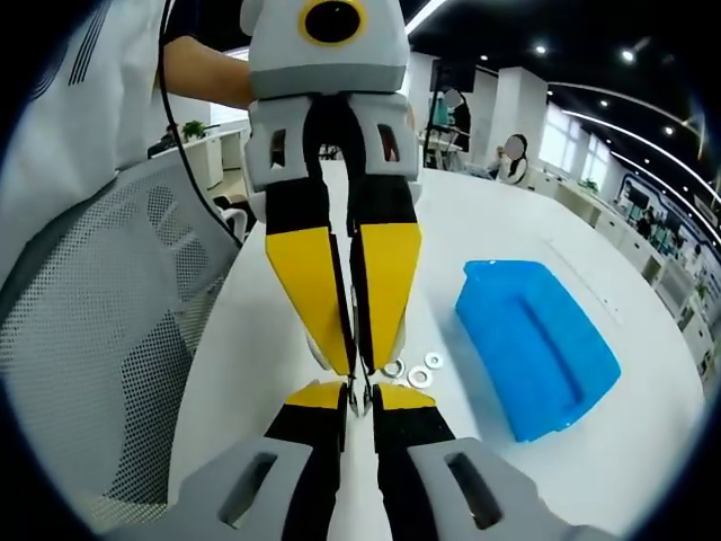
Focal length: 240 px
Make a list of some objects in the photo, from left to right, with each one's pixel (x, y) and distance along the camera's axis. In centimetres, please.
1. green potted plant: [192, 129]; 237.9 cm
2. white cabinet: [213, 147]; 248.8 cm
3. white cabinet: [540, 183]; 251.8 cm
4. blue plastic tray: [546, 363]; 17.3 cm

